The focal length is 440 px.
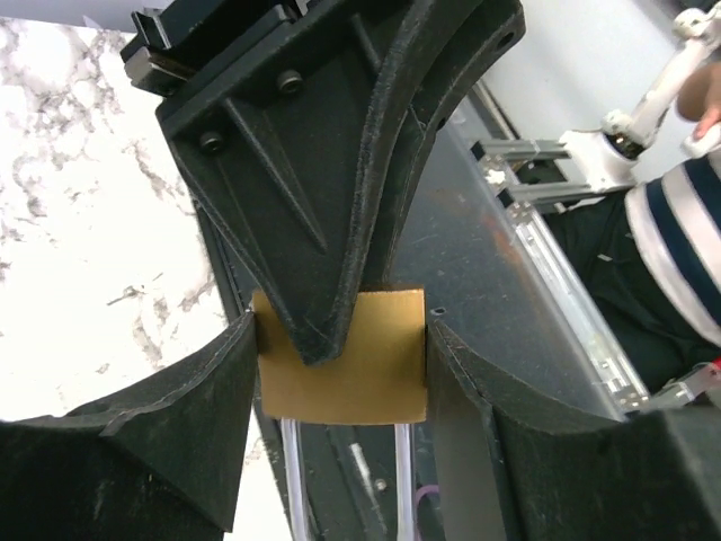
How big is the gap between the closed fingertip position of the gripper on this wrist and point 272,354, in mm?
25

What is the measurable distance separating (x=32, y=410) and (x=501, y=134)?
2.574m

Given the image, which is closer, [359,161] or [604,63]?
[359,161]

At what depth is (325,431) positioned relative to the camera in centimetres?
47.2

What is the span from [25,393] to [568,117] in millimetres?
2491

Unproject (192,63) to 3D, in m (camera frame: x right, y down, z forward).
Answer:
(-0.046, -0.057, 0.118)

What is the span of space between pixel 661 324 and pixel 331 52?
94.4 cm

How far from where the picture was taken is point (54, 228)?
1.487ft

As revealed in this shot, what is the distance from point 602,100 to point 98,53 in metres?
2.204

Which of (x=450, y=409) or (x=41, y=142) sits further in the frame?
(x=41, y=142)

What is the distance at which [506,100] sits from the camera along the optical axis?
2.558 meters

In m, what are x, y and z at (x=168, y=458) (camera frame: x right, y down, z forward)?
(-0.032, 0.030, 0.072)

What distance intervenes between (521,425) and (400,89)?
0.081m

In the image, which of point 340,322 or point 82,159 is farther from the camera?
point 82,159

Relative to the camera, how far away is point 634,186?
946 mm

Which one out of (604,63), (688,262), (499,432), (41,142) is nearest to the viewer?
(499,432)

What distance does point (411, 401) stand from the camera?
140 mm

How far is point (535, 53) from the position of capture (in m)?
2.335

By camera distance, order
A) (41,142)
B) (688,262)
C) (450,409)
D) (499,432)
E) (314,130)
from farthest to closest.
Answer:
1. (688,262)
2. (41,142)
3. (314,130)
4. (450,409)
5. (499,432)

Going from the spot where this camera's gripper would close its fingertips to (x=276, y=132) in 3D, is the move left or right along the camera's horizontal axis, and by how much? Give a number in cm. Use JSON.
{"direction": "left", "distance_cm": 1.8}

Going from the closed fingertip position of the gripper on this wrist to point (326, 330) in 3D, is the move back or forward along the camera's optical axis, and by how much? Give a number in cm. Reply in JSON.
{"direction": "back", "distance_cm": 1.8}

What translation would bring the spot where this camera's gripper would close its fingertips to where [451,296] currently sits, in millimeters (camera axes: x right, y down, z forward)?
(133, 12, 492)

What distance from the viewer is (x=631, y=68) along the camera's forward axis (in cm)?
196.9

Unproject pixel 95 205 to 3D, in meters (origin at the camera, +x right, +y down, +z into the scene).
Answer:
(-0.297, -0.078, 0.484)

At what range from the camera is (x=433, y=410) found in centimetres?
12.2

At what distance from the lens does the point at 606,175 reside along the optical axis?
918 millimetres
